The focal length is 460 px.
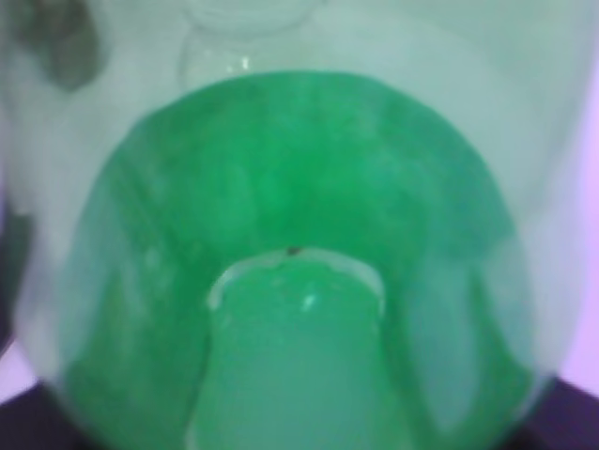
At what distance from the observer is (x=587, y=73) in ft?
0.88

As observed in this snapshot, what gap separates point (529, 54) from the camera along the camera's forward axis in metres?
0.28

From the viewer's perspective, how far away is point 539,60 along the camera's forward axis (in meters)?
0.28

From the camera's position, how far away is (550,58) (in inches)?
10.97

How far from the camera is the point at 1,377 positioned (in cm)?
18.5

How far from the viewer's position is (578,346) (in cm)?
18.9

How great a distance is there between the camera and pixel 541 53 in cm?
28.1

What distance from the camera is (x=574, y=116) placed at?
254 millimetres
